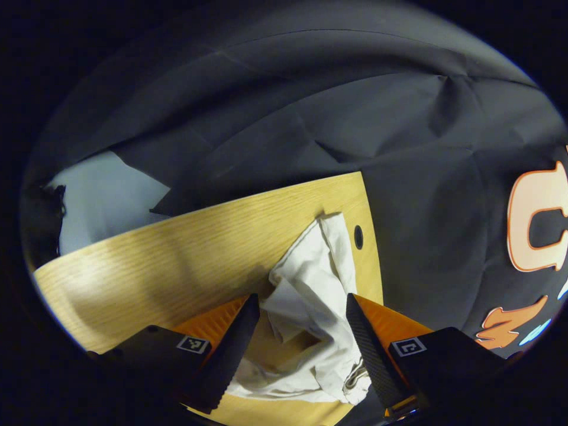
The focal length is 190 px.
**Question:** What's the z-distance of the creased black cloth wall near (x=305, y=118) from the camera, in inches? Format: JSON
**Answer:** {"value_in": 13.5}

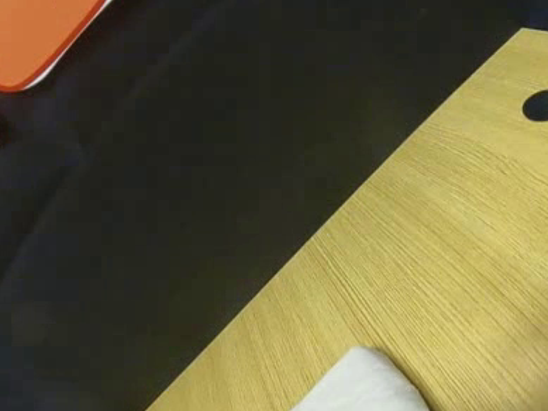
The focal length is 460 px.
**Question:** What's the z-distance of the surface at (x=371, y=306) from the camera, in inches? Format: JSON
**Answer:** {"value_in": 16.2}

